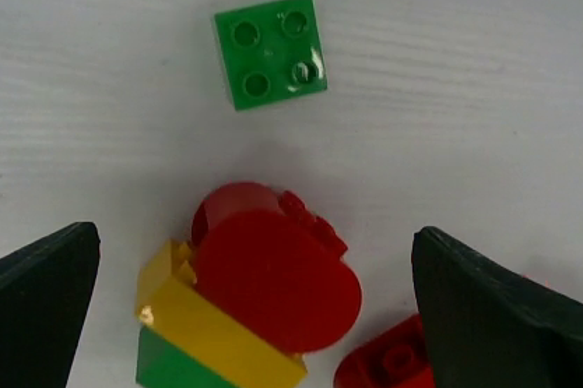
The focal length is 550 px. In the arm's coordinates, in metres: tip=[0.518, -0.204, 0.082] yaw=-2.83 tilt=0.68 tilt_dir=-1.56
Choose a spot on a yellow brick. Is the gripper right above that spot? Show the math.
Yellow brick: at (222, 325)
Going straight down, the gripper lands at: (236, 210)
Gap right in the image ≈ -0.005 m
Gap up in the image ≈ -0.039 m
Image right, in the arm's axes = (cos(yaw), sin(yaw)) = (cos(-2.83), sin(-2.83)) = (-0.952, -0.307)
Image up, in the arm's axes = (-sin(yaw), cos(yaw)) = (0.307, -0.952)
Move = gap right · image right + gap up · image up = -0.005 · (-0.952, -0.307) + (-0.039) · (0.307, -0.952) = (-0.007, 0.039) m
New position = tip + move = (0.518, -0.204) + (-0.007, 0.039) = (0.511, -0.165) m
Distance to move = √((-0.007)² + 0.039²) = 0.040 m
Lined up (within 0.02 m)? 0.040 ≥ 0.02, so no
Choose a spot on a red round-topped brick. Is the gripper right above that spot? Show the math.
Red round-topped brick: at (277, 281)
Going straight down, the gripper lands at: (236, 210)
Gap right in the image ≈ 0.013 m
Gap up in the image ≈ -0.025 m
Image right, in the arm's axes = (cos(yaw), sin(yaw)) = (cos(-2.83), sin(-2.83)) = (-0.952, -0.307)
Image up, in the arm's axes = (-sin(yaw), cos(yaw)) = (0.307, -0.952)
Move = gap right · image right + gap up · image up = 0.013 · (-0.952, -0.307) + (-0.025) · (0.307, -0.952) = (-0.020, 0.020) m
New position = tip + move = (0.518, -0.204) + (-0.020, 0.020) = (0.498, -0.184) m
Distance to move = √((-0.020)² + 0.020²) = 0.028 m
Lined up (within 0.02 m)? 0.028 ≥ 0.02, so no
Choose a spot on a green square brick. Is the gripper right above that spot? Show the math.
Green square brick: at (271, 53)
Going straight down, the gripper lands at: (236, 210)
Gap right in the image ≈ 0.012 m
Gap up in the image ≈ 0.048 m
Image right, in the arm's axes = (cos(yaw), sin(yaw)) = (cos(-2.83), sin(-2.83)) = (-0.952, -0.307)
Image up, in the arm's axes = (-sin(yaw), cos(yaw)) = (0.307, -0.952)
Move = gap right · image right + gap up · image up = 0.012 · (-0.952, -0.307) + 0.048 · (0.307, -0.952) = (0.003, -0.049) m
New position = tip + move = (0.518, -0.204) + (0.003, -0.049) = (0.521, -0.253) m
Distance to move = √(0.003² + (-0.049)²) = 0.049 m
Lined up (within 0.02 m)? 0.049 ≥ 0.02, so no
